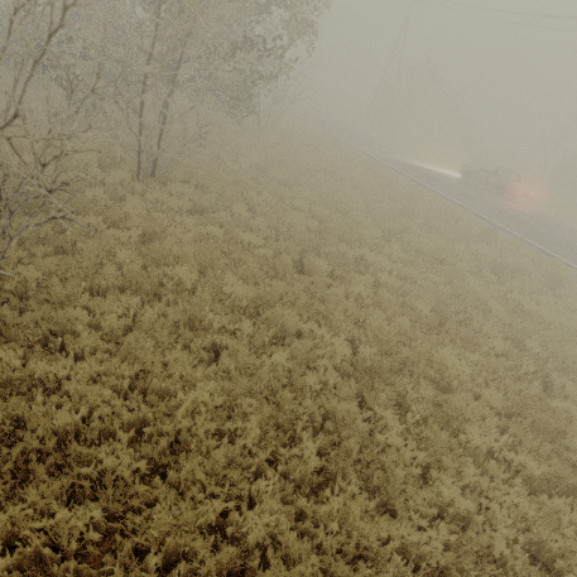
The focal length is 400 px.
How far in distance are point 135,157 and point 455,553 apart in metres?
13.0

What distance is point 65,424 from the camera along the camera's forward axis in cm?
434

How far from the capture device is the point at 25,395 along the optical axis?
4.74 m

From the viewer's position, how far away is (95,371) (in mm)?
5267

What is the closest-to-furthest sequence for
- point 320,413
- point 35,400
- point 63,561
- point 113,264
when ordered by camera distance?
point 63,561
point 35,400
point 320,413
point 113,264

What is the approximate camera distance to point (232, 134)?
22.4m

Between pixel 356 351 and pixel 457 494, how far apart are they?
3245 millimetres

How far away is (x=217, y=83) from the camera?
19.7m

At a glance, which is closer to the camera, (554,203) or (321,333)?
(321,333)

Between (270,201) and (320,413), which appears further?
(270,201)

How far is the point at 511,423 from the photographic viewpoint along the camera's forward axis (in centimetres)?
654

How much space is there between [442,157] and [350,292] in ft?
110

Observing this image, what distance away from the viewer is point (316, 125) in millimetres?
34682

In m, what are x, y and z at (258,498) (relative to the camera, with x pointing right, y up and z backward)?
(-0.36, -2.41, -4.44)

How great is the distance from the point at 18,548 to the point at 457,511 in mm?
4860

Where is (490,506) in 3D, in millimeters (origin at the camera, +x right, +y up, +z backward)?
(2507, -2750, -5112)

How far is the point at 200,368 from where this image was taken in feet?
19.3

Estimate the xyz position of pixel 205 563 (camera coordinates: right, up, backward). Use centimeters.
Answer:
(-81, -267, -366)

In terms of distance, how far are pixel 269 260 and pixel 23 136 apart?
7.56 metres

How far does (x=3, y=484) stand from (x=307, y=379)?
4.03 meters

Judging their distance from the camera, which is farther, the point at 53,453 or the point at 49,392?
the point at 49,392

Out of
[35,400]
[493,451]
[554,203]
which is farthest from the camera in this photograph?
[554,203]

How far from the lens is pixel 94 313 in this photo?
20.6ft
